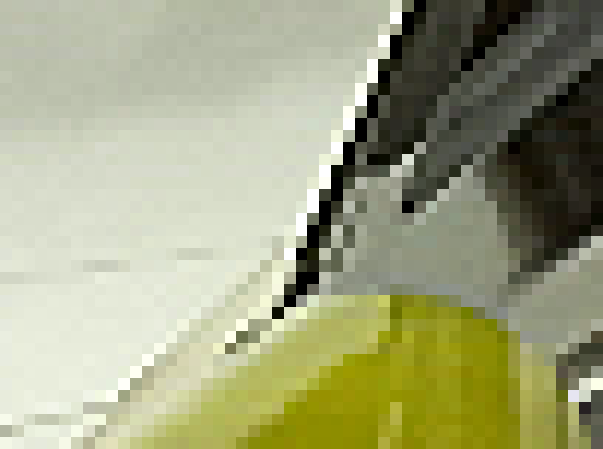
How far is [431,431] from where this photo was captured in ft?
0.383

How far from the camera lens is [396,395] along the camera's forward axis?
127 mm

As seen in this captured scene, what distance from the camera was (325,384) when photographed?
0.427 ft

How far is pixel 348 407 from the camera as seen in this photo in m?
0.122
